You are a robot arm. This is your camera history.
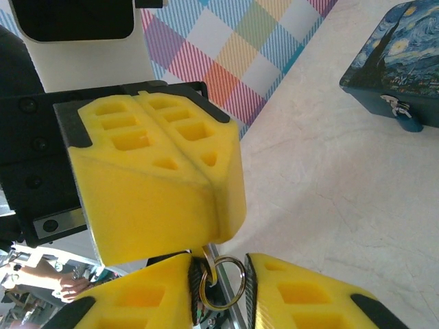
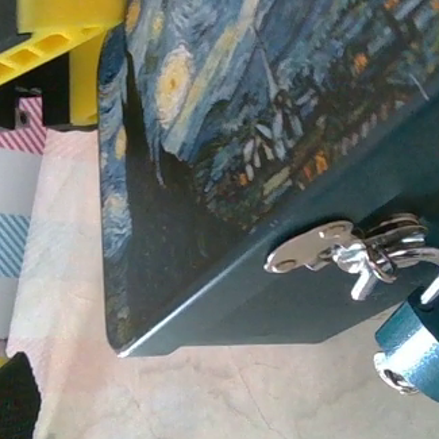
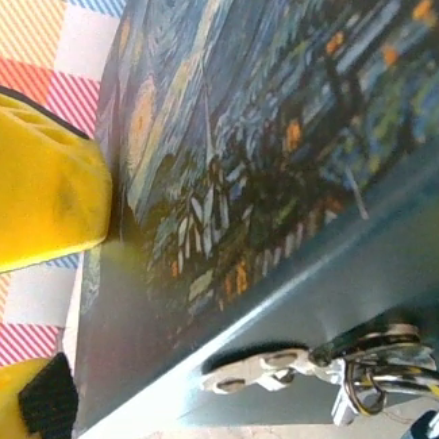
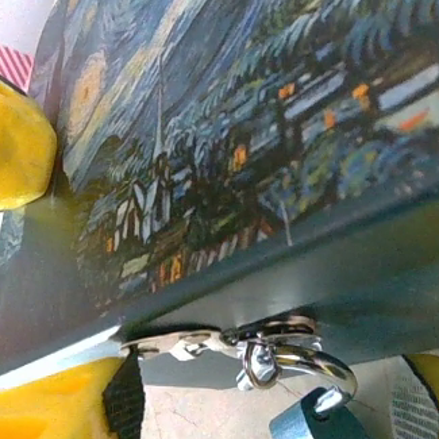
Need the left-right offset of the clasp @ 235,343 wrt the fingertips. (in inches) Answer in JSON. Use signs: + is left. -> {"left_in": 0.2}
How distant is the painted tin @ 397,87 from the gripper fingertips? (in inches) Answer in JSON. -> {"result_in": 2.5}
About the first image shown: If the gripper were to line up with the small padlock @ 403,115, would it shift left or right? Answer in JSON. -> {"result": "right"}
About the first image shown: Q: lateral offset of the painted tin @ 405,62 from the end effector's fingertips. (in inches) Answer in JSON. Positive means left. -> {"left_in": -8.4}
